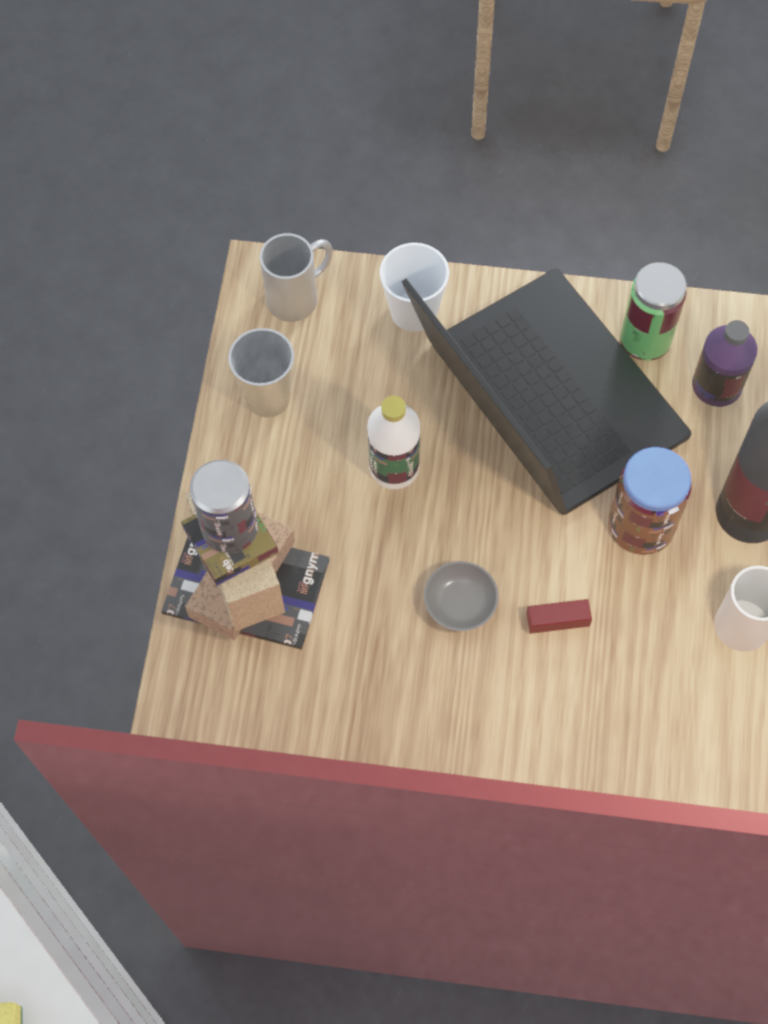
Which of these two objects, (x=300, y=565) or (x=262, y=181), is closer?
(x=300, y=565)

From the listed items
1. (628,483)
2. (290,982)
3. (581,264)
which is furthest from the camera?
(581,264)

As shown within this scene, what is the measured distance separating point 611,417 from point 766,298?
0.29 meters

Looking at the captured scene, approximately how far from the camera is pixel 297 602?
1.98 metres

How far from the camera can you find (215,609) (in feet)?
6.35

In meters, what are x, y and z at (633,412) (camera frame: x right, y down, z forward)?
(0.330, -0.132, 2.081)

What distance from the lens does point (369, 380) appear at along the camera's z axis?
2.12 metres

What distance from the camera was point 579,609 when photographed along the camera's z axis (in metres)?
1.95

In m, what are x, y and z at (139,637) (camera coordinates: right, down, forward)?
(-0.437, 0.224, 2.807)

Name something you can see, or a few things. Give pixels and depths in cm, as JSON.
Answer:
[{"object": "can", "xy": [224, 506], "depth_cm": 172.6}, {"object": "bowl", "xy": [461, 596], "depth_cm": 198.7}]

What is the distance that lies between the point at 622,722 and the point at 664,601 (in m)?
0.17

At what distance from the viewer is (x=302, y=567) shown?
200.0 cm

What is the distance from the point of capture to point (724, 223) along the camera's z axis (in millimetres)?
3150

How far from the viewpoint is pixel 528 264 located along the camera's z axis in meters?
3.12

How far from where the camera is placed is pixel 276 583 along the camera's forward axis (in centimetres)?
184.5

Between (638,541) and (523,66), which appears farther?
(523,66)

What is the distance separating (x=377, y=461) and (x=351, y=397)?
150 millimetres

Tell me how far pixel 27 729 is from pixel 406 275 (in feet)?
3.04
